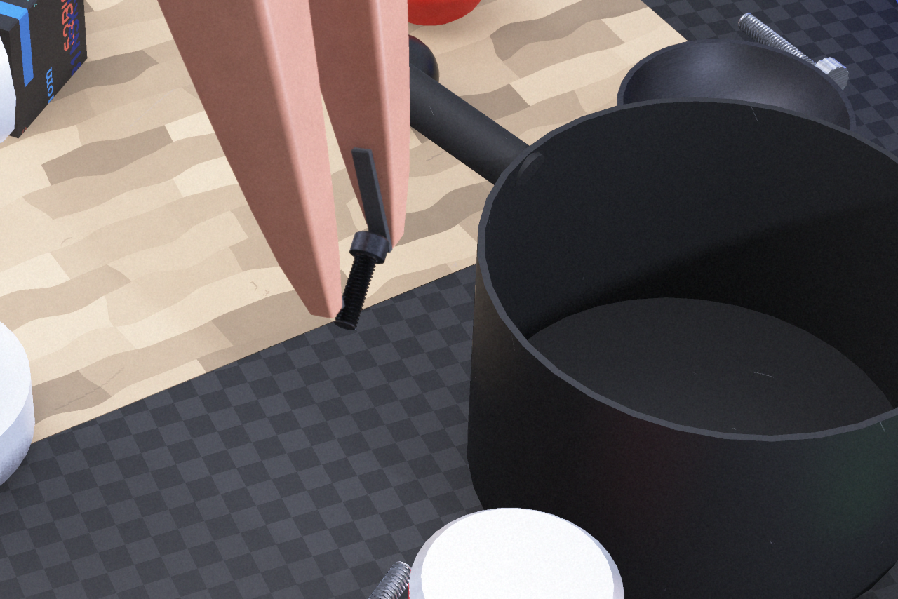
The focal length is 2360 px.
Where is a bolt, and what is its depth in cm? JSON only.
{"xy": [360, 274], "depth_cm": 59.2}
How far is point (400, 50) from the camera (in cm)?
57.5
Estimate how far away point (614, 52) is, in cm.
121.0
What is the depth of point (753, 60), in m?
1.17
